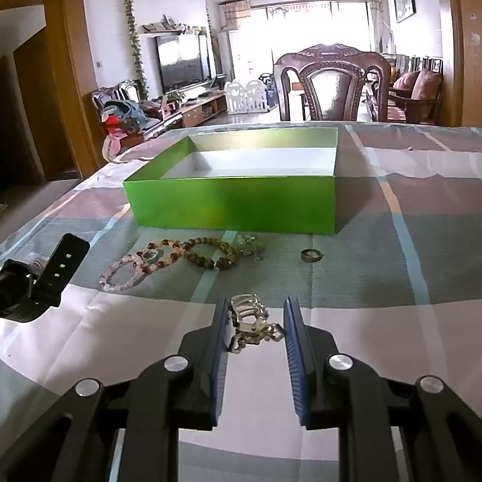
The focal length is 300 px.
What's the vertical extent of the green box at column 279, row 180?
approximately 7.1 cm

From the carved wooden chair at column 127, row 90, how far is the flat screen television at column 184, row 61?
approximately 152.4 cm

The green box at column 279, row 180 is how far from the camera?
approximately 31.5 cm

